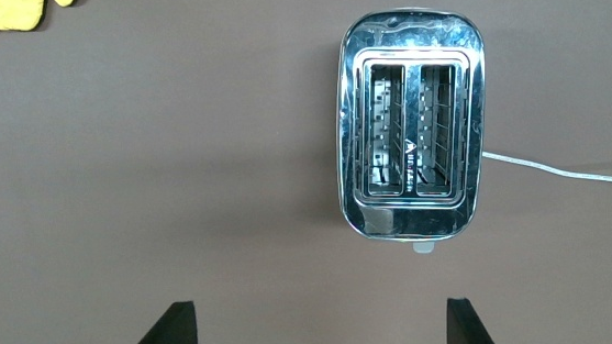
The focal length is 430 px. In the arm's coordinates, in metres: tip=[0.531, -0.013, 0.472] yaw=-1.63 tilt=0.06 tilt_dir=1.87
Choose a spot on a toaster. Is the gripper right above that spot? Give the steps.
Toaster: at (413, 140)
Spot straight below the gripper: (353, 169)
Gap right in the image ~ 0.065 m
Gap up in the image ~ 0.031 m
Image right, in the arm's axes = (cos(yaw), sin(yaw)) = (cos(-1.63), sin(-1.63)) = (-0.059, -0.998)
Image up, in the arm's axes = (-sin(yaw), cos(yaw)) = (0.998, -0.059)
Move = gap right * image right + gap up * image up = 0.065 * (-0.059, -0.998) + 0.031 * (0.998, -0.059) = (0.027, -0.067) m
Goal = tip + move = (0.531, -0.013) + (0.027, -0.067) = (0.558, -0.080) m
Distance to move = sqrt(0.027**2 + (-0.067)**2) = 0.072 m
Lined up (within 0.02 m)? 0.072 >= 0.02, so no
